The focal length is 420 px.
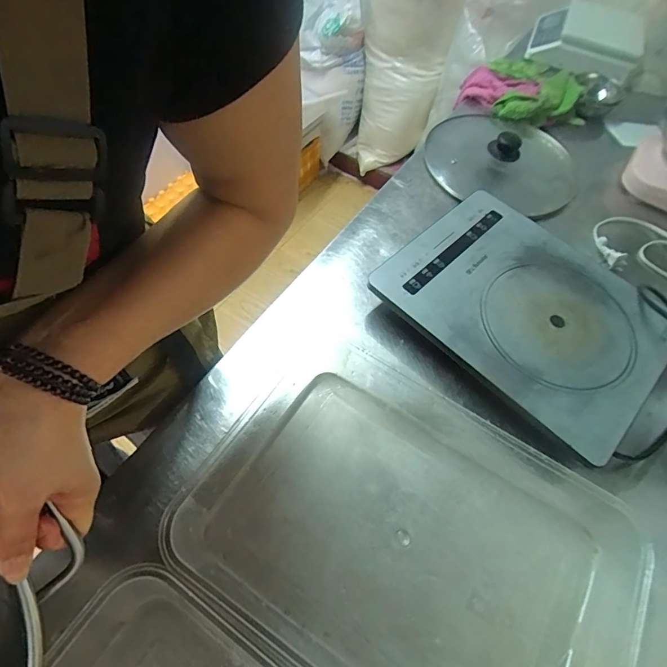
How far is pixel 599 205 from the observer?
778 millimetres

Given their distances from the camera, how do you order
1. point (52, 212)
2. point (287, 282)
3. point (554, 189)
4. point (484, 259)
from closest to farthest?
point (52, 212) < point (484, 259) < point (554, 189) < point (287, 282)

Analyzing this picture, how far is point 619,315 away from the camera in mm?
560

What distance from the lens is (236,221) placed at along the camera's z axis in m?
0.308

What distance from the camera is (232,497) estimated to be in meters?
0.454

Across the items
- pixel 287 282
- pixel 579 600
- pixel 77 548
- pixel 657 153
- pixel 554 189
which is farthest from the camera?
pixel 287 282

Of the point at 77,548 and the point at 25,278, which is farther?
the point at 77,548

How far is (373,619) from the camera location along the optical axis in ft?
1.329

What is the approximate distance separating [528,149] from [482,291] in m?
0.401

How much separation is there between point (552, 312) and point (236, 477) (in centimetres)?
44.1

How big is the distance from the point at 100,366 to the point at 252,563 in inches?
10.91

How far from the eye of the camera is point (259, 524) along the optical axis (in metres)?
0.442

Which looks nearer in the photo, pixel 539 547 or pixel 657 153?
pixel 539 547

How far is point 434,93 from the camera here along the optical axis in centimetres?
160.0

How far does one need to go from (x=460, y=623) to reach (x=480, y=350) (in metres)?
0.286

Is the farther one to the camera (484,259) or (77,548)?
(484,259)

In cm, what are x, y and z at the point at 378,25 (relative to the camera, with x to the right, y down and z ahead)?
(16.7, -114.7, 156.6)

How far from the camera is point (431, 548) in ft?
1.438

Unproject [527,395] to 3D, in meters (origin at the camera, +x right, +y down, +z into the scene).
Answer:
(0.224, 0.071, 0.487)

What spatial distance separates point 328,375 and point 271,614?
0.257 metres

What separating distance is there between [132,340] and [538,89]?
3.155ft

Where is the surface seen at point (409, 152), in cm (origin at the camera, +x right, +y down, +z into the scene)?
(31.3, -74.0, 172.5)

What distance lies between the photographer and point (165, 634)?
1.252ft
